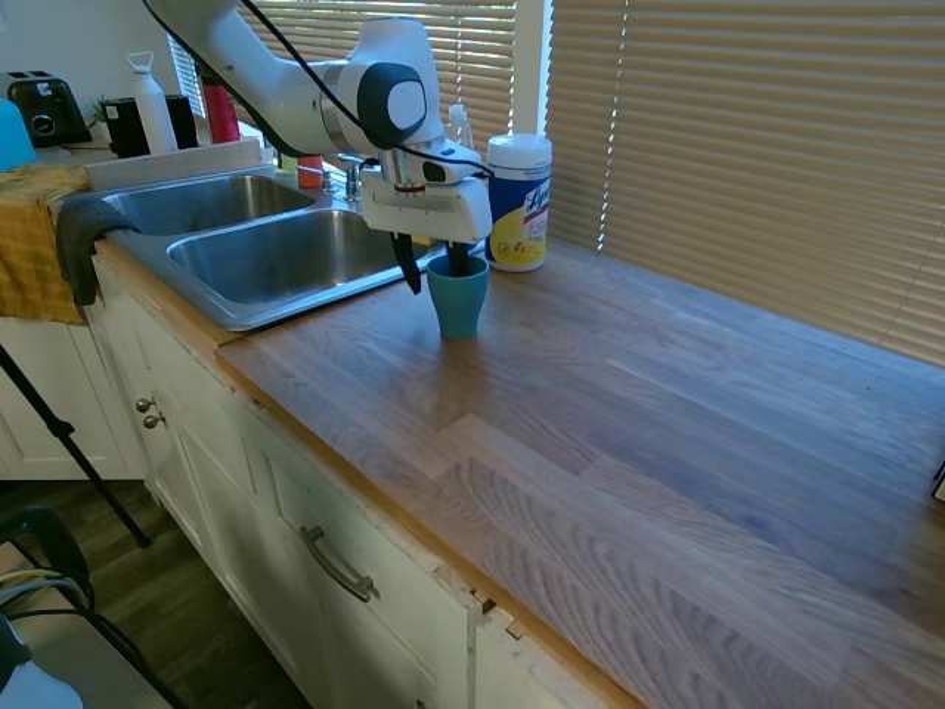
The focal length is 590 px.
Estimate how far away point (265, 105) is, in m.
0.613
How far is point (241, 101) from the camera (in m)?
0.609
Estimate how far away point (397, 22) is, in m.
0.622
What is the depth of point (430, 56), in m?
0.659
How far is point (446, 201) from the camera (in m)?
0.718
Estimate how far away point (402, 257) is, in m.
0.824
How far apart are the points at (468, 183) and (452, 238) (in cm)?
7.7
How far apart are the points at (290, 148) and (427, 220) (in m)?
0.184
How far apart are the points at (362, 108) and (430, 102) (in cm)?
12.2
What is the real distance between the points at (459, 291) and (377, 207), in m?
0.160
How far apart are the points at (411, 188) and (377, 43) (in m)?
0.168
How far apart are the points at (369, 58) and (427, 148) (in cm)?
12.6
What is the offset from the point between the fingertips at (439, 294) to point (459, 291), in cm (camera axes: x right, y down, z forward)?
3.0, 0.0, -4.3
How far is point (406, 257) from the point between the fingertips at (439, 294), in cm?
6.9
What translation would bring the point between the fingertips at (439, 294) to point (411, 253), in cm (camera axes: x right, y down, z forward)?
-3.9, -5.8, -0.7
